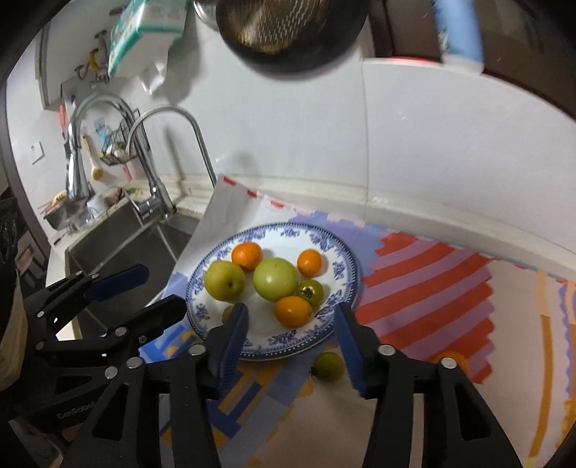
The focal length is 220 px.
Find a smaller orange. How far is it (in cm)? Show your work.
Position in the image: (309, 264)
Edges: (297, 263), (322, 263)
Span in the image = 322 - 297 = 25 px
Physical span ≈ 3.0 cm
Depth = focal length · physical span / span in the image = 220 · 3.0 / 25 = 26.4 cm
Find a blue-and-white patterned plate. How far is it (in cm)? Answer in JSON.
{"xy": [269, 340], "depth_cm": 20.7}
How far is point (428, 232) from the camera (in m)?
0.274
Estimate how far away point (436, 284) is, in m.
0.229
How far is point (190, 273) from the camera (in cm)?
33.3
